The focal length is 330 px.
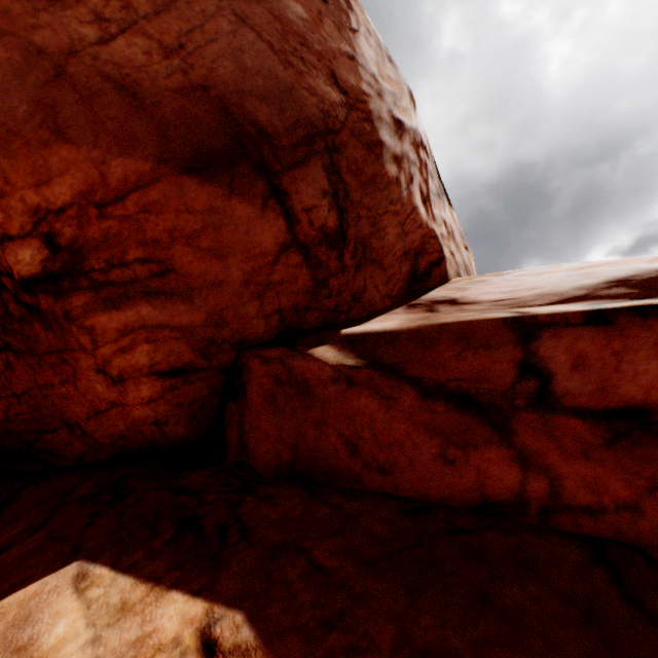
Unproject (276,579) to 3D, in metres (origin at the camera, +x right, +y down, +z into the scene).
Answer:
(-0.45, 2.11, 2.77)

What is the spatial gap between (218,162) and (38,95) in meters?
2.21

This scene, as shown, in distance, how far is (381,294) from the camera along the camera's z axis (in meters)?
6.48

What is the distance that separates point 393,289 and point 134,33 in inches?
219

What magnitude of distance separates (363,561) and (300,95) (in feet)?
19.6

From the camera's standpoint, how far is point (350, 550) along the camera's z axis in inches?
114

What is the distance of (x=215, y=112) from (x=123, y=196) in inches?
69.4

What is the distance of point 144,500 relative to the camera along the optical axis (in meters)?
3.87

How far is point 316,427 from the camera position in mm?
4129

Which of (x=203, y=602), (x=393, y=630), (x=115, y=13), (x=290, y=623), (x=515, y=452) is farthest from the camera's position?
(x=115, y=13)

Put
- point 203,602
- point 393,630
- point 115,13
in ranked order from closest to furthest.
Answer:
point 393,630 → point 203,602 → point 115,13

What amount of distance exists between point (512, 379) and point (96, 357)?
557 cm

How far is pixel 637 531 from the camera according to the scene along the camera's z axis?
2.62m

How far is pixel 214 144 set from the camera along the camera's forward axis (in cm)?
462

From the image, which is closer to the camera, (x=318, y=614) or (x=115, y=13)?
(x=318, y=614)

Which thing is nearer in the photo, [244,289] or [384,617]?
[384,617]

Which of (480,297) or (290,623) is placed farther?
(480,297)

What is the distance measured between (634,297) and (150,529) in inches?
236

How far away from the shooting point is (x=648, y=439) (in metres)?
2.87

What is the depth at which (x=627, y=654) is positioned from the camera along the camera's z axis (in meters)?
2.00

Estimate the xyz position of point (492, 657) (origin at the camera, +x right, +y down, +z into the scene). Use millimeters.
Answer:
(1044, 2090, 2094)

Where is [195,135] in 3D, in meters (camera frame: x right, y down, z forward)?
(-1.85, -2.70, 4.58)

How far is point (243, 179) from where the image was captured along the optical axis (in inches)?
186
